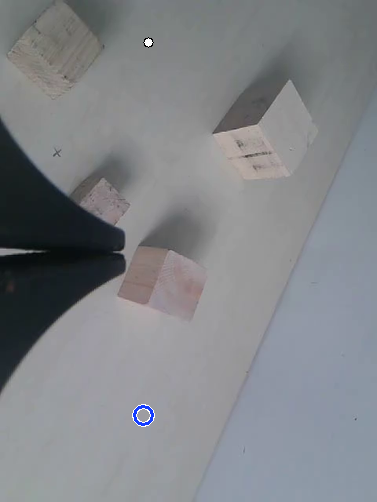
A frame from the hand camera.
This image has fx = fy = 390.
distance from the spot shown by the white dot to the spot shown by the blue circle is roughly four hundred sixteen millimetres
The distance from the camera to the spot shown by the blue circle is four hundred fifty-two millimetres.
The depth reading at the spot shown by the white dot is four hundred eighteen millimetres.
